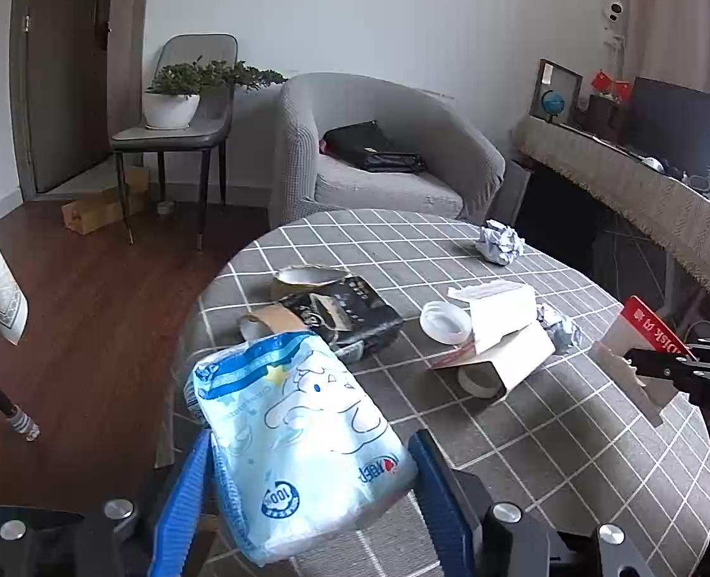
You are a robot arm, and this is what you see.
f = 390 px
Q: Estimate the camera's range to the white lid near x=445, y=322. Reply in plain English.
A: The white lid near x=445, y=322 has a depth from the camera of 295mm.
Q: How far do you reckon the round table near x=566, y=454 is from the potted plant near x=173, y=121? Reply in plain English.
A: The potted plant near x=173, y=121 lies at a distance from the round table near x=566, y=454 of about 1490mm.
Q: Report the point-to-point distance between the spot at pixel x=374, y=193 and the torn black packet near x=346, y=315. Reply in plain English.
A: distance from the spot at pixel x=374, y=193 to the torn black packet near x=346, y=315 is roughly 932mm
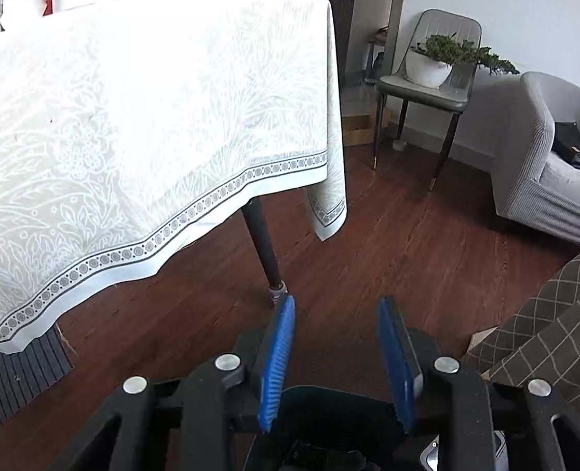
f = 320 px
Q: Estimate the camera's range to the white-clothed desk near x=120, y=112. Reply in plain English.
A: The white-clothed desk near x=120, y=112 has a depth from the camera of 238mm.
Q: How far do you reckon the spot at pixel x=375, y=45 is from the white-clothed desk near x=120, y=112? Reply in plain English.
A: The white-clothed desk near x=120, y=112 lies at a distance from the spot at pixel x=375, y=45 of about 3019mm.
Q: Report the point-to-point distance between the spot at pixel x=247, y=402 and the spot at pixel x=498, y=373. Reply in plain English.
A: distance from the spot at pixel x=247, y=402 to the spot at pixel x=498, y=373 is roughly 402mm
